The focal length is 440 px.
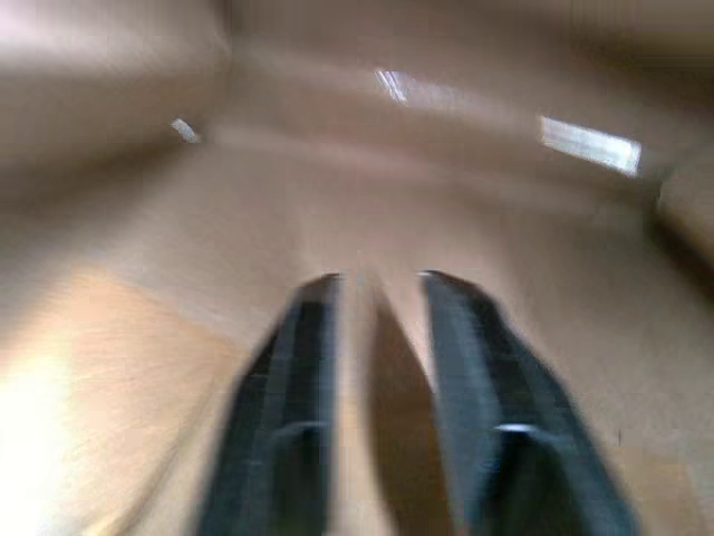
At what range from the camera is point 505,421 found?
61 millimetres

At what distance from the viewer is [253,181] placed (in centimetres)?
12.9

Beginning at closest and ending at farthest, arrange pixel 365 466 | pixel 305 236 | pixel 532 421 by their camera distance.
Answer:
pixel 532 421, pixel 365 466, pixel 305 236

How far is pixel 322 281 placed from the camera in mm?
82

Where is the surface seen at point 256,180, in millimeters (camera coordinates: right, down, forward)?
(-28, -25, 129)

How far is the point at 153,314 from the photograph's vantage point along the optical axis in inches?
3.75

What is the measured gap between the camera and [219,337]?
0.093m

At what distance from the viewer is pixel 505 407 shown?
0.063 m

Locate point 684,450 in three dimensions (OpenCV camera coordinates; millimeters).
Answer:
(81, 45, 105)

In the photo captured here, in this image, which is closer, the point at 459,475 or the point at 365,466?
the point at 459,475

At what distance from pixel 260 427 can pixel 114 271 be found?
0.188 feet

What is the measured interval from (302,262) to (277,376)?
0.053 meters

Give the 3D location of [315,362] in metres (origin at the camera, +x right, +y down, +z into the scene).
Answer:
(-0.006, 0.015, 0.068)

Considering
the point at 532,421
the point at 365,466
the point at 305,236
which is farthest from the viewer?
the point at 305,236

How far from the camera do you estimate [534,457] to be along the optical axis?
0.060 meters

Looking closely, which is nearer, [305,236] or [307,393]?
[307,393]

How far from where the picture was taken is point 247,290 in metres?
0.105

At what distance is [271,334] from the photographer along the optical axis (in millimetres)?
75

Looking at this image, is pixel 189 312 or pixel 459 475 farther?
pixel 189 312
